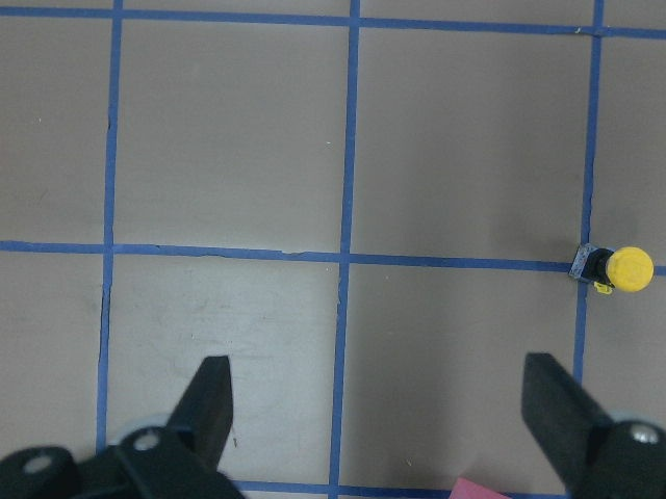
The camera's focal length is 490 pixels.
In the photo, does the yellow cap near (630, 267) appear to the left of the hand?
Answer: No.
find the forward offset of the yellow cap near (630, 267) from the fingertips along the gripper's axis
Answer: 251 millimeters.
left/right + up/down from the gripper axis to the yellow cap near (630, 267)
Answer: 224 millimeters right, 29 millimeters down.
